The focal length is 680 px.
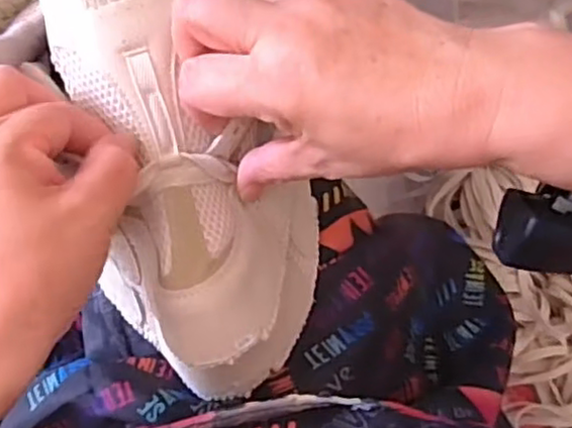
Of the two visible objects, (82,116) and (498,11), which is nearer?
(82,116)

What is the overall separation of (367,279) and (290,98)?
0.458ft

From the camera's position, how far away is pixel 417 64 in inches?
10.35

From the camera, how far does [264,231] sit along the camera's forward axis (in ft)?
1.13

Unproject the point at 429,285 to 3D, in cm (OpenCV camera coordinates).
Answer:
(9.2, 4.6, 44.7)

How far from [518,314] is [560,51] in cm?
44.8

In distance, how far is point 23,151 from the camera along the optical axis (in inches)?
10.29

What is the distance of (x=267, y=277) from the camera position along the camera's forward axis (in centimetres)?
33.1

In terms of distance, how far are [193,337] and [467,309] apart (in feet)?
0.74

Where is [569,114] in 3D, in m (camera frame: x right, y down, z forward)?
(0.101, -0.036, 0.249)

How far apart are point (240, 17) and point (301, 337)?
6.70 inches

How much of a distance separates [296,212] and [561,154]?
15.4 centimetres

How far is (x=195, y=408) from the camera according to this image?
33.4 cm

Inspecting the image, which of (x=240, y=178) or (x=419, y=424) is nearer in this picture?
(x=419, y=424)

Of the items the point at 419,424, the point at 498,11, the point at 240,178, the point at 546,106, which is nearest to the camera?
the point at 546,106

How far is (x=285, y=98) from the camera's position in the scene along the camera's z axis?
266 millimetres

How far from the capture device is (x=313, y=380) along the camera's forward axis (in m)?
0.35

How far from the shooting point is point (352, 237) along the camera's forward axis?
0.39 meters

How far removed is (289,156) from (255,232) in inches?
1.98

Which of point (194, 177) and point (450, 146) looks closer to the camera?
point (450, 146)

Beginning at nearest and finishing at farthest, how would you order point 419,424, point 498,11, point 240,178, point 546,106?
point 546,106
point 419,424
point 240,178
point 498,11

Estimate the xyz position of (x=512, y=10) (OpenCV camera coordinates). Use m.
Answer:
(0.203, -0.183, 0.622)

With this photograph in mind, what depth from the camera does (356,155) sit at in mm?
274
